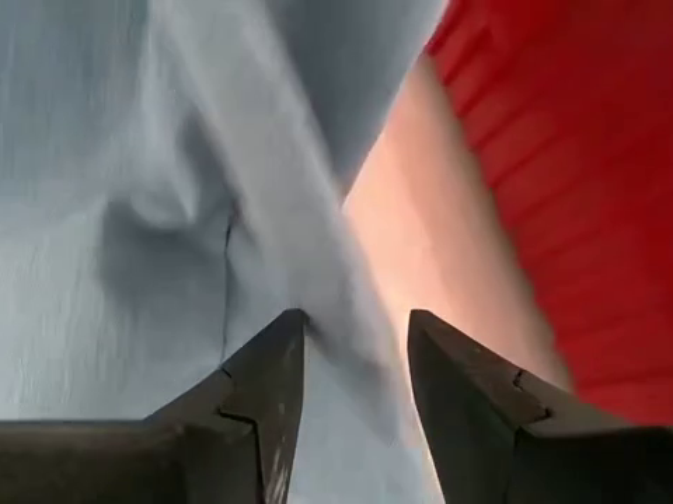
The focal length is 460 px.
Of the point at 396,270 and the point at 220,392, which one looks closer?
the point at 220,392

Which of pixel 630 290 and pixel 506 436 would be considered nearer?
pixel 506 436

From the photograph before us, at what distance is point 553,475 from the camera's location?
0.174 feet

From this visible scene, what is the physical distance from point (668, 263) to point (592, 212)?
0.174 ft

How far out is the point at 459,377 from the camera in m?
0.077

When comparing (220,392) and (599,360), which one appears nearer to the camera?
(220,392)

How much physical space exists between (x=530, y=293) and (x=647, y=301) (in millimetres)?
88

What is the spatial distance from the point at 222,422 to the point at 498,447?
3.9cm

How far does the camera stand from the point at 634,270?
10.84 inches

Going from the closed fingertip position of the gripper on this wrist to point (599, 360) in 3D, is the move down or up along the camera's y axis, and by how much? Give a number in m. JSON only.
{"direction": "down", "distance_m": 0.053}

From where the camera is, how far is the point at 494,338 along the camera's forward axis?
326 mm

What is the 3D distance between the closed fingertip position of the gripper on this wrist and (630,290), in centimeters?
24.1

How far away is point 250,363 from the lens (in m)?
0.074

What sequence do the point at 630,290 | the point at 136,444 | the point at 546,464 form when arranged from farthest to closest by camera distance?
the point at 630,290 → the point at 546,464 → the point at 136,444

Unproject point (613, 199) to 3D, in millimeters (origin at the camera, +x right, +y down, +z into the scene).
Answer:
(166, -32, 279)

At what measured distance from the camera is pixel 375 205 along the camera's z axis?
13.05 inches

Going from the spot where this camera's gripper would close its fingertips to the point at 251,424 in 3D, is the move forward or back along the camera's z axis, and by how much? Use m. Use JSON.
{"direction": "back", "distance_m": 0.051}

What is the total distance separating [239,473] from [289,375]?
31 mm

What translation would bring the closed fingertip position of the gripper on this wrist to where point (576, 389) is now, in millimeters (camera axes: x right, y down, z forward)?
(165, 79, 218)

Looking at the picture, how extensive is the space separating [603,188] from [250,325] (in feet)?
0.745

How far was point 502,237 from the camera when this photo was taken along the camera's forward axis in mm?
366

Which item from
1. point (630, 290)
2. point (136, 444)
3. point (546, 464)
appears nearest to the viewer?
point (136, 444)

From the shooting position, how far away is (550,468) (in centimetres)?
5.4

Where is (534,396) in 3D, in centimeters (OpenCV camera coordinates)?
(2.8, 2.1, 6.6)

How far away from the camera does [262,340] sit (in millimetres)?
85

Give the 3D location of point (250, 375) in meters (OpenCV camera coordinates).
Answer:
(-0.014, 0.019, 0.070)

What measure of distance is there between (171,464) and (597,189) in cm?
31.3
